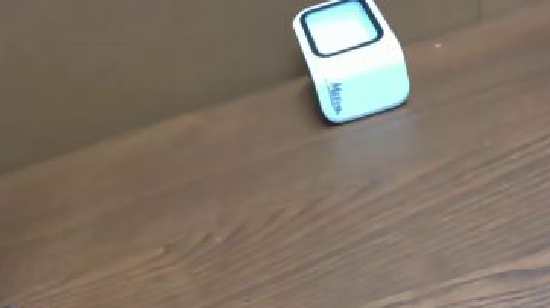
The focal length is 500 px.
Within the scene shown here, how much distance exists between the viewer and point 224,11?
23.20 inches

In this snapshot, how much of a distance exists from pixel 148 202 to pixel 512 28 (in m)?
0.452

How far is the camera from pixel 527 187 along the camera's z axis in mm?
349

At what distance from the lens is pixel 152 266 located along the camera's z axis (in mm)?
392

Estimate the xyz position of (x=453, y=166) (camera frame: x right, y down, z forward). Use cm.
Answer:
(14.1, 1.0, 39.2)

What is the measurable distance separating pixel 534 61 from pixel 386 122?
16.5cm

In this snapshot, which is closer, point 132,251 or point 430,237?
point 430,237

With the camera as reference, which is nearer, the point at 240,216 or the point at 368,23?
the point at 240,216

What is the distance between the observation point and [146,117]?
0.647 m

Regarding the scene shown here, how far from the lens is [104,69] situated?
611mm

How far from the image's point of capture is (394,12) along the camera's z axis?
609 millimetres

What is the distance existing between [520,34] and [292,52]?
262mm

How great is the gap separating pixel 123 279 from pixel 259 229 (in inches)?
4.49

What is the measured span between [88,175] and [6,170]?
0.181 metres

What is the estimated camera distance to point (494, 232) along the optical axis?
0.322 m

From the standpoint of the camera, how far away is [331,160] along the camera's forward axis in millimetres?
450

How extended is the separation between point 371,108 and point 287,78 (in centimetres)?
17.6

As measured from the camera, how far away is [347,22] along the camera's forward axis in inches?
20.06

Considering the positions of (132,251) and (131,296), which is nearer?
(131,296)

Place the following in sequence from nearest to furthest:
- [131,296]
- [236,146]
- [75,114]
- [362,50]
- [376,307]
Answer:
[376,307], [131,296], [362,50], [236,146], [75,114]

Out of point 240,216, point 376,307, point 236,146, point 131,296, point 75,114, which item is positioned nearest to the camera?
point 376,307

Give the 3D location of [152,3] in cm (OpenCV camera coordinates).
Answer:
(-14.3, -17.5, 57.7)

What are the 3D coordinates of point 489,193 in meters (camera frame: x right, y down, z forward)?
(0.155, 0.029, 0.355)
